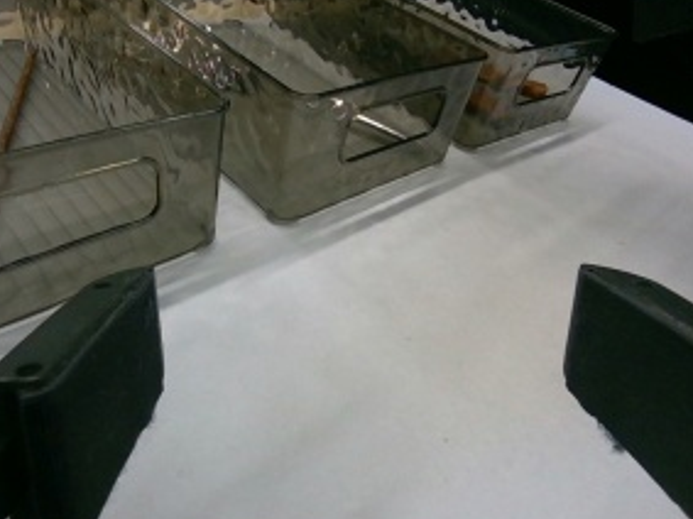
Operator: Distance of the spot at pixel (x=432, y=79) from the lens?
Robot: ~0.296m
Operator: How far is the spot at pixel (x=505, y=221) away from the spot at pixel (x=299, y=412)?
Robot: ~0.194m
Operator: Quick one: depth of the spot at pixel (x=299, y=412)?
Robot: ~0.206m
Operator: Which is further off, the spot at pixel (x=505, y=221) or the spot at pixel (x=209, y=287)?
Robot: the spot at pixel (x=505, y=221)
